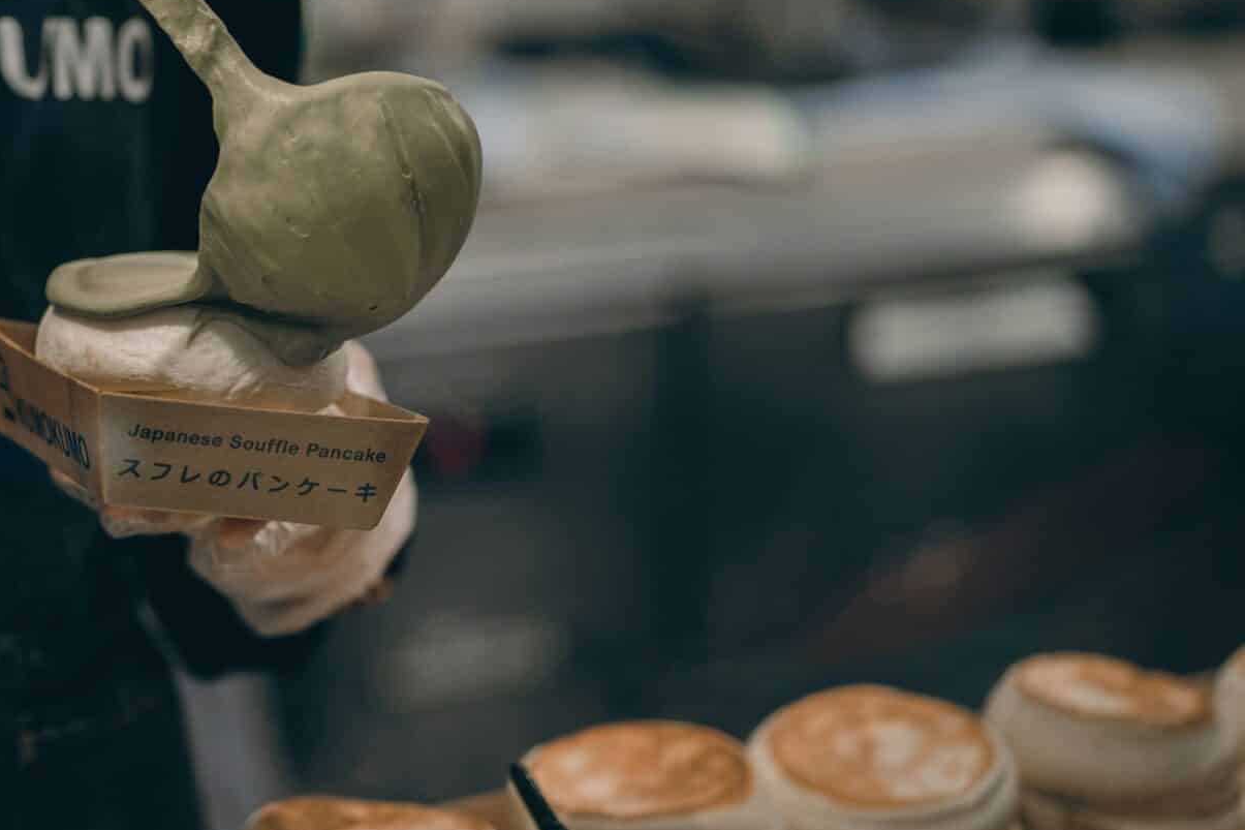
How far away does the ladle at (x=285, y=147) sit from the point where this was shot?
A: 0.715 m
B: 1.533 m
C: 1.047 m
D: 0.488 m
C
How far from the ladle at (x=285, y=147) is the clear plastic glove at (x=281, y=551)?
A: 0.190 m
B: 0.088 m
A
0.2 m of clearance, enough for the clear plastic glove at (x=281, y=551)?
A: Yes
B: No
A
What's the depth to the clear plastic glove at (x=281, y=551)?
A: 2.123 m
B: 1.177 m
B
